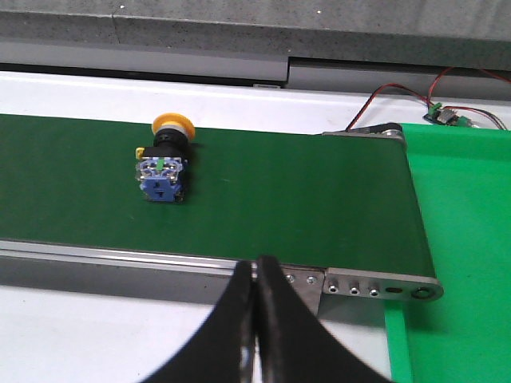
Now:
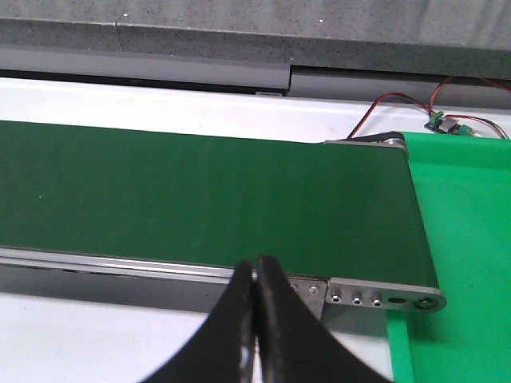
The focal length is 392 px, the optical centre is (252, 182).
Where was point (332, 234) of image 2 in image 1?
[330, 225]
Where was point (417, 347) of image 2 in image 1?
[414, 337]
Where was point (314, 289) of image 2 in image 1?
[311, 279]
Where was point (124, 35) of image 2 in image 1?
[121, 27]
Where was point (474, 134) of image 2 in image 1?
[473, 125]
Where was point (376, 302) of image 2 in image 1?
[373, 291]
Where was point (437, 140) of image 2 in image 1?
[435, 132]
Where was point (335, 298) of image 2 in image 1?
[333, 288]
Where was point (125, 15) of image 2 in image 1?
[122, 7]
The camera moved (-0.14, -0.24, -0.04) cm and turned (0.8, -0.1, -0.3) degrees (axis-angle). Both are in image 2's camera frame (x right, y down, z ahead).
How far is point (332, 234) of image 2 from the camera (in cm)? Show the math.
Same point in image 1: (330, 225)
Lens distortion: small
Corrected for the turn = (330, 225) rotated by (-0.8, 0.1, 0.3) degrees = (331, 231)
Parallax in y = 231 - 234 = -3 px, too small to triangulate
Depth ~ 30.6 cm
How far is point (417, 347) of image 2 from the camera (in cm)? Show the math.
Same point in image 1: (414, 337)
Lens distortion: small
Corrected for the turn = (414, 337) rotated by (-0.8, 0.1, 0.3) degrees = (415, 344)
Parallax in y = 344 - 347 = -3 px, too small to triangulate
Depth ~ 30.8 cm
